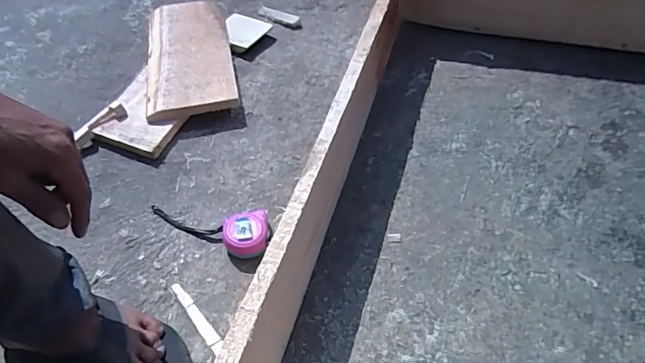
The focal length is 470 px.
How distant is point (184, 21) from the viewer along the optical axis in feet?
2.868

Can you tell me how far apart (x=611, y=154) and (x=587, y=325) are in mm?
290

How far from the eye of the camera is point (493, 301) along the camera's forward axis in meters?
0.559

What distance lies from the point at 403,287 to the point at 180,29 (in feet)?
2.031

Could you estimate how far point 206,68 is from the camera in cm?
78.7

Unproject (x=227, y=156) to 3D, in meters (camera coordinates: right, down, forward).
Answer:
(-0.147, -0.038, 0.713)

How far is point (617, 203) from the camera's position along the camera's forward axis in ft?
2.151

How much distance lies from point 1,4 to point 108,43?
0.327m

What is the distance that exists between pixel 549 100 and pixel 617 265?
304 mm

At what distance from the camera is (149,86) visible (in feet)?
2.513

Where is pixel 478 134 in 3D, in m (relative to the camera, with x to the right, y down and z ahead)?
(0.235, -0.070, 0.743)

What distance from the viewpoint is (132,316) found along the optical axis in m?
0.505

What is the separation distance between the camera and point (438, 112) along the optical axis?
77.2 centimetres

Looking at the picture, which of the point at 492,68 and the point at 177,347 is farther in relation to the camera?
the point at 492,68

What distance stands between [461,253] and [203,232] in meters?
0.335

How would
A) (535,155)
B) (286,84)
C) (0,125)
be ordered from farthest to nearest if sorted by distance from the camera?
(286,84) → (535,155) → (0,125)

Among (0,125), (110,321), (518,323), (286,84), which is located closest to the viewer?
(0,125)

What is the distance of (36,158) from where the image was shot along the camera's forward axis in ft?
1.187

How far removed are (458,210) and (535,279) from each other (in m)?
0.128

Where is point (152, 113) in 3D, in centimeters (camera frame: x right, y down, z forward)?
(-26.7, -10.6, 71.9)

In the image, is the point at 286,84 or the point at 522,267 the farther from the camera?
the point at 286,84

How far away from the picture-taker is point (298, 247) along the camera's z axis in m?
0.506

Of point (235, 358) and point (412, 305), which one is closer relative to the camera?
point (235, 358)
